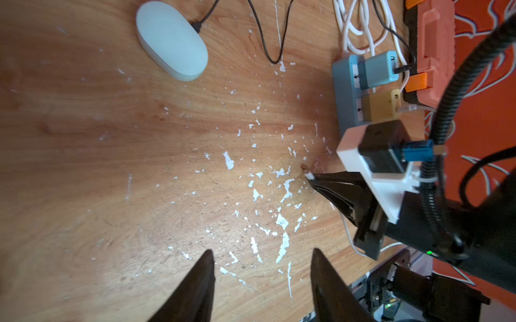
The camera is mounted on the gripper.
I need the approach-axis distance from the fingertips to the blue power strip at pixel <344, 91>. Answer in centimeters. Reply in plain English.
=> The forward distance from the fingertips along the approach axis to the blue power strip at pixel <344, 91> is 24.2 centimeters.
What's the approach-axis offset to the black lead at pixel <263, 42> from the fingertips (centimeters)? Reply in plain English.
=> The axial distance from the jaws to the black lead at pixel <263, 42> is 19.0 centimeters.
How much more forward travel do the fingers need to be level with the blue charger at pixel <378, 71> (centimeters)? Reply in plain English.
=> Along the tool axis, the blue charger at pixel <378, 71> sits beyond the tool tip by 22.5 centimeters.
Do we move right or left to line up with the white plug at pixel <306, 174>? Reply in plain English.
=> To center on the white plug at pixel <306, 174>, the arm must translate right.
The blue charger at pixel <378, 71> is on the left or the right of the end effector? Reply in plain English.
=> Measured against the claw, the blue charger at pixel <378, 71> lies right.
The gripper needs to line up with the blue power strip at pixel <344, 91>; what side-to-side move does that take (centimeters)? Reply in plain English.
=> The left/right displacement of the blue power strip at pixel <344, 91> relative to the tool tip is 13.5 centimeters right.
